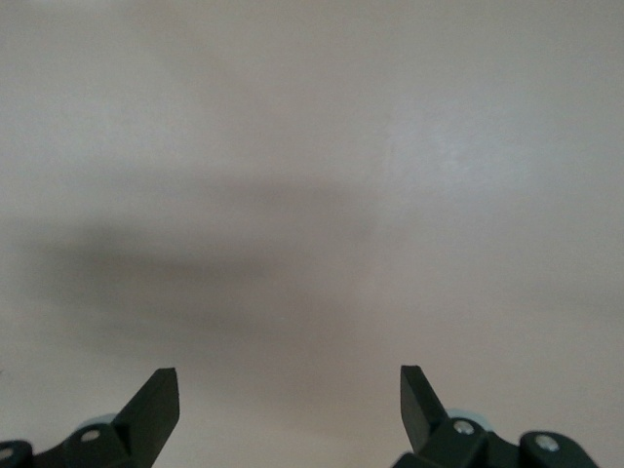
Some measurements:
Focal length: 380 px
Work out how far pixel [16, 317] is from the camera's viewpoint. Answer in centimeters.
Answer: about 60.9 centimeters
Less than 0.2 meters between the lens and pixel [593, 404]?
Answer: no
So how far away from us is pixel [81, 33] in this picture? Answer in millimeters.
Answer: about 525 millimeters
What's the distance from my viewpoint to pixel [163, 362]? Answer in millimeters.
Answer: about 590 millimeters
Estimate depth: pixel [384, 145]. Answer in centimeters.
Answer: about 50.2 centimeters
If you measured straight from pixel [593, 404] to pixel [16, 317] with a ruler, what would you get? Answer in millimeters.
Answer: about 886 millimeters
